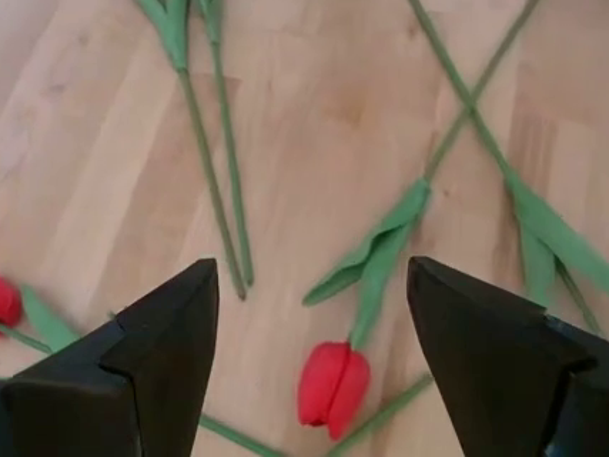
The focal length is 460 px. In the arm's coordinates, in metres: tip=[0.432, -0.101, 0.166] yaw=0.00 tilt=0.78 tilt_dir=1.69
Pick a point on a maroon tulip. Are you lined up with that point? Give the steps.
Maroon tulip: at (335, 373)
Where the gripper would land if it went straight down: (319, 354)
Error right in the image ≈ 0.008 m
Error up in the image ≈ -0.010 m
Image right, in the arm's axes = (cos(yaw), sin(yaw)) = (cos(0.00), sin(0.00)) = (1.000, 0.000)
Image up, in the arm's axes = (-sin(yaw), cos(yaw)) = (0.000, 1.000)
Move = error right * image right + error up * image up = 0.008 * (1.000, 0.000) + (-0.010) * (0.000, 1.000) = (0.008, -0.010) m
New position = tip + move = (0.432, -0.101) + (0.008, -0.010) = (0.440, -0.111) m
Distance to move = sqrt(0.008^2 + (-0.010)^2) = 0.013 m
Lined up (within 0.02 m)? 0.013 < 0.02, so yes
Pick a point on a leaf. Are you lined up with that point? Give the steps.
Leaf: at (408, 209)
Where the gripper would land if it went straight down: (319, 354)
Error right in the image ≈ 0.056 m
Error up in the image ≈ 0.083 m
Image right, in the arm's axes = (cos(yaw), sin(yaw)) = (cos(0.00), sin(0.00)) = (1.000, 0.000)
Image up, in the arm's axes = (-sin(yaw), cos(yaw)) = (0.000, 1.000)
Move = error right * image right + error up * image up = 0.056 * (1.000, 0.000) + 0.083 * (0.000, 1.000) = (0.056, 0.083) m
New position = tip + move = (0.432, -0.101) + (0.056, 0.083) = (0.488, -0.018) m
Distance to move = sqrt(0.056^2 + 0.083^2) = 0.100 m
Lined up (within 0.02 m)? 0.100 >= 0.02, so no
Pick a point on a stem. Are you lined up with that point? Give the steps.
Stem: at (183, 72)
Where the gripper would land if it went straight down: (319, 354)
Error right in the image ≈ -0.095 m
Error up in the image ≈ 0.210 m
Image right, in the arm's axes = (cos(yaw), sin(yaw)) = (cos(0.00), sin(0.00)) = (1.000, 0.000)
Image up, in the arm's axes = (-sin(yaw), cos(yaw)) = (0.000, 1.000)
Move = error right * image right + error up * image up = -0.095 * (1.000, 0.000) + 0.210 * (0.000, 1.000) = (-0.095, 0.210) m
New position = tip + move = (0.432, -0.101) + (-0.095, 0.210) = (0.337, 0.109) m
Distance to move = sqrt((-0.095)^2 + 0.210^2) = 0.230 m
Lined up (within 0.02 m)? 0.230 >= 0.02, so no
